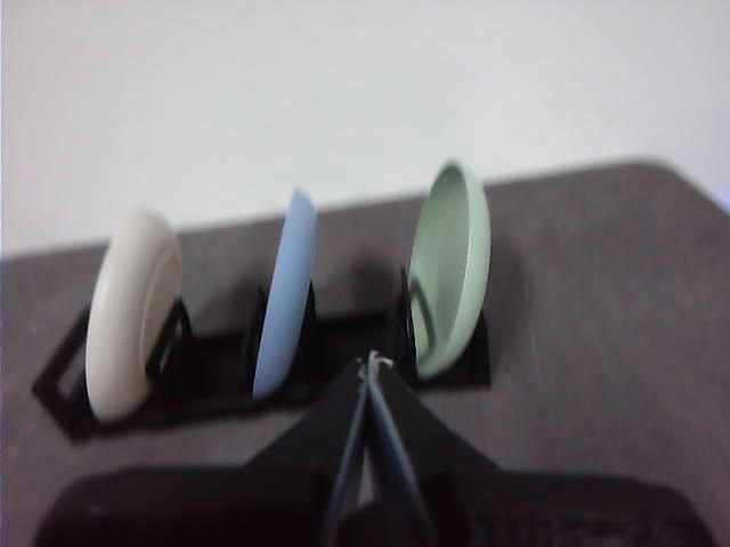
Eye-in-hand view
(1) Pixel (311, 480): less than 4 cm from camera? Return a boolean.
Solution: False
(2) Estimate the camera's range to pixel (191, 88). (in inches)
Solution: Roughly 28.0 in from the viewpoint.
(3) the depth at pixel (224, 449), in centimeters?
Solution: Roughly 46.0 cm from the viewpoint.
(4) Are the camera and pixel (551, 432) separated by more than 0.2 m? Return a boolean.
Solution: True
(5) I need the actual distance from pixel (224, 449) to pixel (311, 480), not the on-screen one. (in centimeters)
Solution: About 44.2 cm, straight-line.
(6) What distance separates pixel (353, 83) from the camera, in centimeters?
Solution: It's roughly 71.8 cm from the lens.
